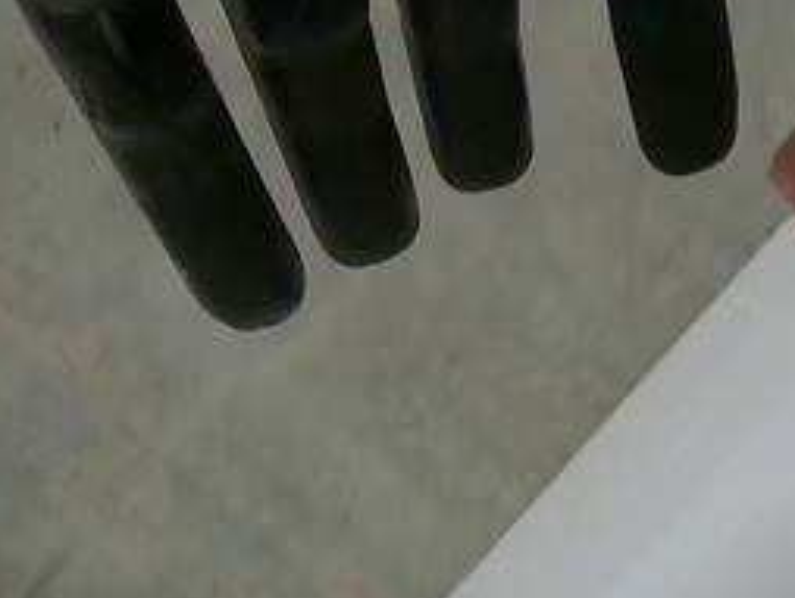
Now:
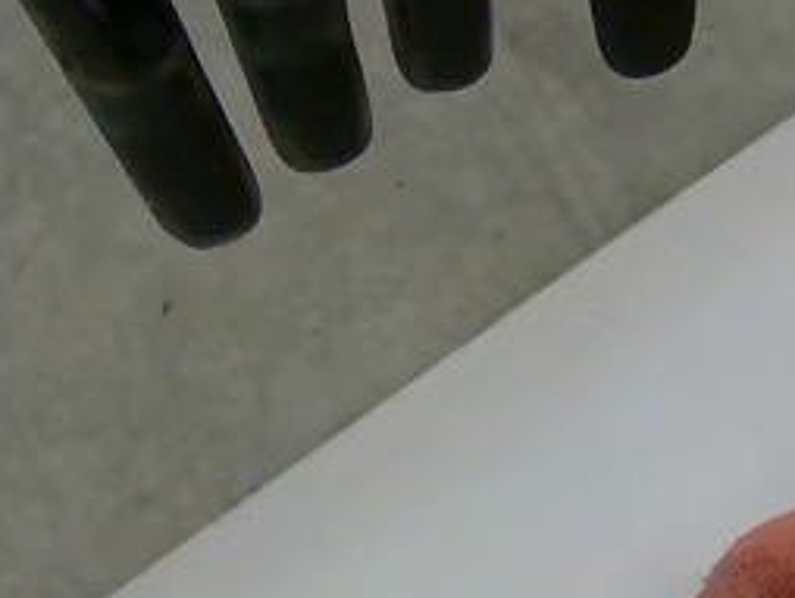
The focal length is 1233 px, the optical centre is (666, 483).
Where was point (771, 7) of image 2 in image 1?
out of view
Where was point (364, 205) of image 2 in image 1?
out of view
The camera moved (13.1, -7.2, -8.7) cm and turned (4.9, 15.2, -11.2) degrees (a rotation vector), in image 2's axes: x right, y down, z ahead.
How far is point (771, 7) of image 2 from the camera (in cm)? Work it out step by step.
Match in image 1: out of view, so can't triangulate
Depth by eye ≈ 69.3 cm
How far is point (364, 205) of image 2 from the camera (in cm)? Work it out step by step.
Match in image 1: out of view, so can't triangulate
Depth by eye ≈ 62.6 cm
